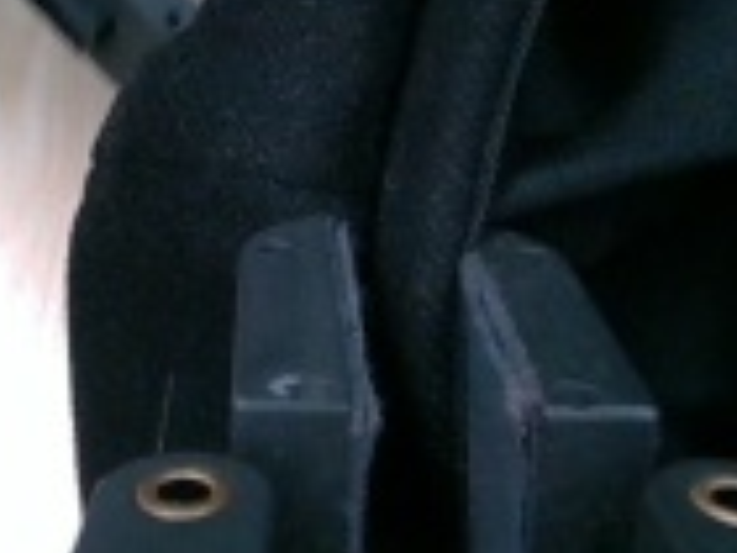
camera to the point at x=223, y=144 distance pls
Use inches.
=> 3.7 in
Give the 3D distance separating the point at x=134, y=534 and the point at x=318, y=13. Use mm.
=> 48 mm
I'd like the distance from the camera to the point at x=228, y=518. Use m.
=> 0.063 m
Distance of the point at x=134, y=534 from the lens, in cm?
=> 6.1 cm
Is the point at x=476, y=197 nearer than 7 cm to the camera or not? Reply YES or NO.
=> NO
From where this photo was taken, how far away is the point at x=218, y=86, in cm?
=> 9.5 cm
